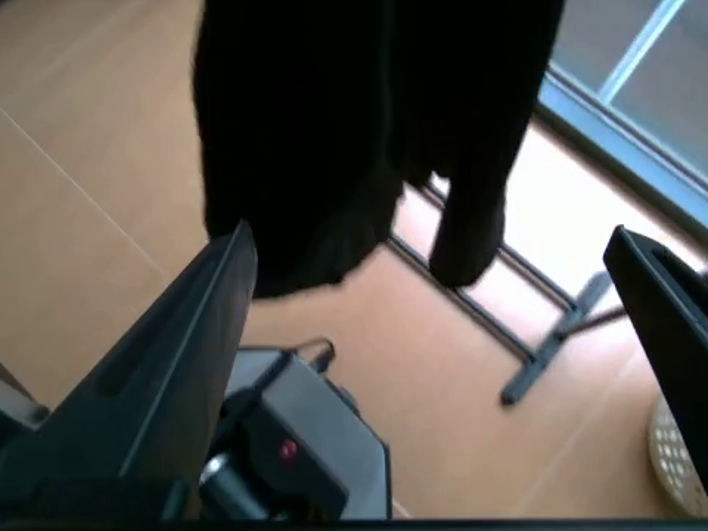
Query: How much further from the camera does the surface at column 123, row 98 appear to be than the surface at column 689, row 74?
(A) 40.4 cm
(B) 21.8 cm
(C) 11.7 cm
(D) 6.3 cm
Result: (A)
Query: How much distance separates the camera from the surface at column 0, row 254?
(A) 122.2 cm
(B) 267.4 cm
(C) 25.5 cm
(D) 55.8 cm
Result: (A)
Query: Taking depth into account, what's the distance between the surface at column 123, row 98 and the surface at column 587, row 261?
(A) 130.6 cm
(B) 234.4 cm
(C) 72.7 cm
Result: (A)
